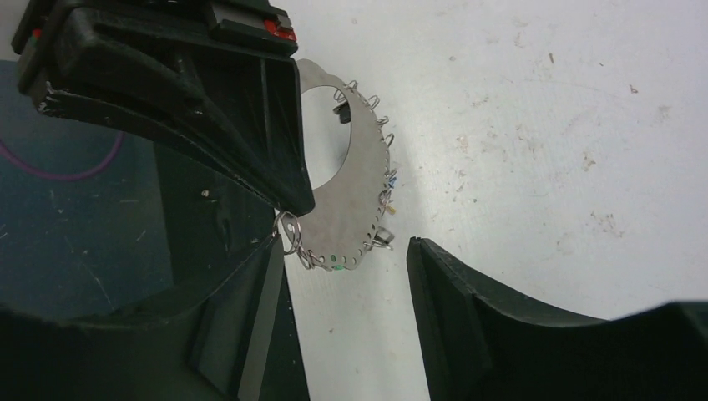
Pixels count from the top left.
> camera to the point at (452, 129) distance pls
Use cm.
41.0 centimeters
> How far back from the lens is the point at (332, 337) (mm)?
397 millimeters
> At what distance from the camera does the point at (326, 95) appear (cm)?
43.0 centimeters
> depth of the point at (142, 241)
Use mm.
433 millimeters
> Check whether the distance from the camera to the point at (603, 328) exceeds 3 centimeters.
Yes
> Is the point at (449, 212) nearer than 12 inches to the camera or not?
No
